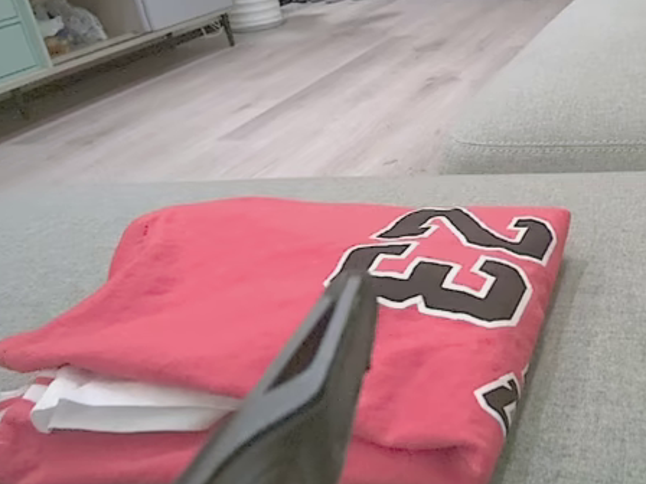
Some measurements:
Distance from the spot at pixel (443,329) to the spot at pixel (623,326)? [cm] No need to be exact.
8 centimetres
Which object has the greater depth, the spot at pixel (443,329) or the spot at pixel (69,36)?
the spot at pixel (69,36)
Which of the spot at pixel (482,326) and the spot at pixel (169,59) is the camera farther from?
the spot at pixel (169,59)
